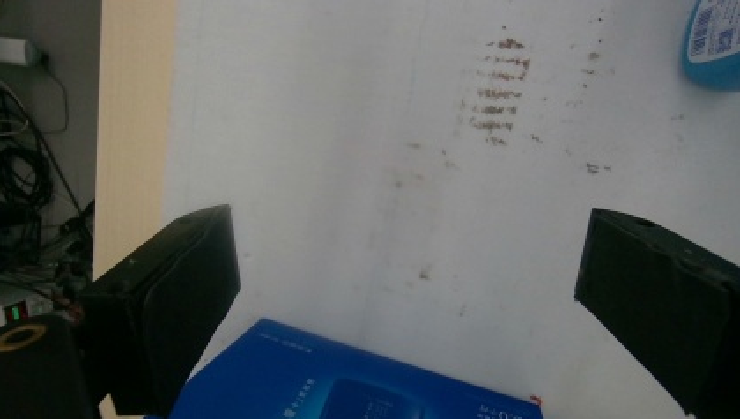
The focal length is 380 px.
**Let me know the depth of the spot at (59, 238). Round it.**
About 120 cm.

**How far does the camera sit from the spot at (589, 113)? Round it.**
About 26 cm.

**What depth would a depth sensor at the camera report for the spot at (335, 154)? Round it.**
About 30 cm.

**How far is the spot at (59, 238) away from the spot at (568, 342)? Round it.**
About 146 cm.

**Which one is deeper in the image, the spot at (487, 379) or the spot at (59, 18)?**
The spot at (59, 18).

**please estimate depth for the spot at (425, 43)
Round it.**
About 27 cm.

